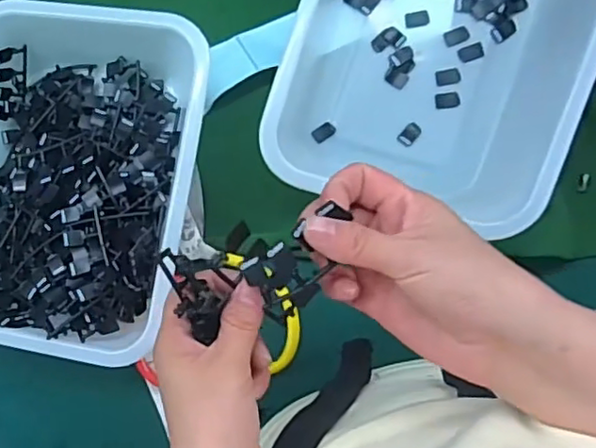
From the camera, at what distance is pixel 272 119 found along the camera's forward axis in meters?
0.43

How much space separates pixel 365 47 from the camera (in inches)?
19.80

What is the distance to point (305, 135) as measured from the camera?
1.630ft

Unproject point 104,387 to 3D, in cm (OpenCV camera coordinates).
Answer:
(-15.6, 13.1, 46.9)

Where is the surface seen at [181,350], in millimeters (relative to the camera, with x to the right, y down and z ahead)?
(-58, 62, 295)

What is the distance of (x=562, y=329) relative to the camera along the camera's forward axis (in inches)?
11.39

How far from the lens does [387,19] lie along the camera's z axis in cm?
50.3

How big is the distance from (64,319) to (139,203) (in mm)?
101

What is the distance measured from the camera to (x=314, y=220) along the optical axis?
0.980 ft

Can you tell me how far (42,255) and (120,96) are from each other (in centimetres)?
13.7

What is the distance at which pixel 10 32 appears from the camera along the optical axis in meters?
0.44

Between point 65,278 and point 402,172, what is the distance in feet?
0.86

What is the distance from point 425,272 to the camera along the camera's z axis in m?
0.29

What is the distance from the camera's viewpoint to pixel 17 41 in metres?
0.45

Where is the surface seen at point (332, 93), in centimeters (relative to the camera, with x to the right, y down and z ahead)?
(2.0, -9.9, 49.9)
